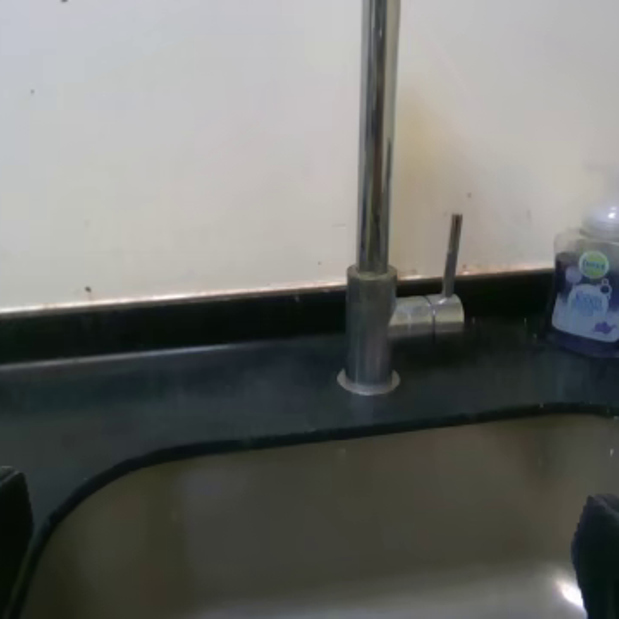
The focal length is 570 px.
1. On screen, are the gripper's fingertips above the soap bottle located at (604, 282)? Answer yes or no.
no
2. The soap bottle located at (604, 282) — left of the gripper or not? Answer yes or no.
no
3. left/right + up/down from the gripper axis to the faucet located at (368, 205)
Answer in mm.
38 mm to the right, 36 mm down
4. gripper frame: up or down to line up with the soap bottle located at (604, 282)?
down
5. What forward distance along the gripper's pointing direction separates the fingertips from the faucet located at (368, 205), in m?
0.292 m
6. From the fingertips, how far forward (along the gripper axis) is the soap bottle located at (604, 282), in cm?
34.9 cm
